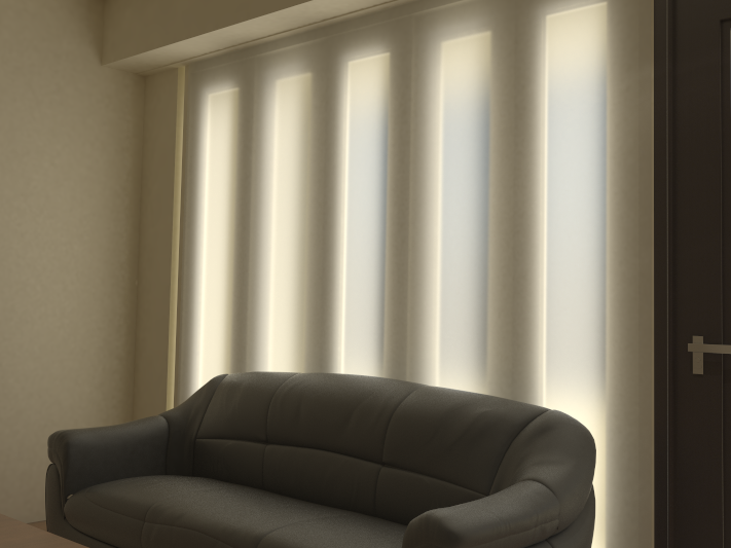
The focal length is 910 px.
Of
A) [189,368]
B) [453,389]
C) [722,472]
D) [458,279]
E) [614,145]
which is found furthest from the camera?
[189,368]

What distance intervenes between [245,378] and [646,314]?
1.91m

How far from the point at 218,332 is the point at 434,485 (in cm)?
197

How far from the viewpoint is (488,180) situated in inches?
147

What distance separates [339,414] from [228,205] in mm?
1660

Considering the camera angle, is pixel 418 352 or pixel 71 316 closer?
pixel 418 352

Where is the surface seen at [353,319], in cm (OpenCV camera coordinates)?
(-6, 21, 424)

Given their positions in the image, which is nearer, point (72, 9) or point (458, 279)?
point (458, 279)

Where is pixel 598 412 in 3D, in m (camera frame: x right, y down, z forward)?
(0.85, 0.51, 3.36)

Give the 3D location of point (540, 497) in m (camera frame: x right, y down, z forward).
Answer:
(0.54, 0.69, 2.86)

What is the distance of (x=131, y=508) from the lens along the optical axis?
359 centimetres

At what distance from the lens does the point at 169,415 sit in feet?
14.4

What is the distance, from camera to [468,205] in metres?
3.80

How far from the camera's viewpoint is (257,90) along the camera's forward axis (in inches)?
188

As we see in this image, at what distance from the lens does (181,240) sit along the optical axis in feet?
17.1

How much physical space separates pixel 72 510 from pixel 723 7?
321 centimetres

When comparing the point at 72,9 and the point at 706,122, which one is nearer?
the point at 706,122

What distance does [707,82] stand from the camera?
3.15m

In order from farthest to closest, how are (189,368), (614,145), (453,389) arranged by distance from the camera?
(189,368), (453,389), (614,145)

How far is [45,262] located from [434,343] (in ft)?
7.97

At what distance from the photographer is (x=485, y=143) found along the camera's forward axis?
3.75m

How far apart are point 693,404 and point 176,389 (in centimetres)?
301

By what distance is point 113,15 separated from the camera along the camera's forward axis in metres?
5.28
